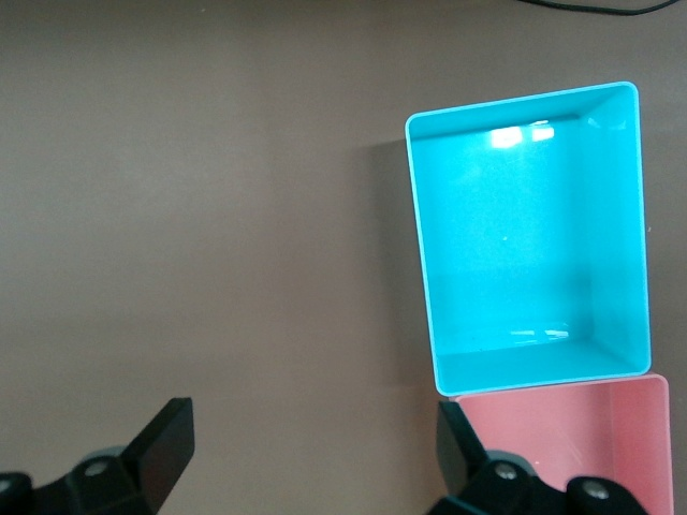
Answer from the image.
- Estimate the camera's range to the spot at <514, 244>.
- 551 mm
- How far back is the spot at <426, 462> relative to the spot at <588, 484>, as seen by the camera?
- 500 mm
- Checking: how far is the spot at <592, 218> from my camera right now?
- 532 mm
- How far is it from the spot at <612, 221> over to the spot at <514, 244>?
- 114 mm
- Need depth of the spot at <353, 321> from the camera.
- 578 mm
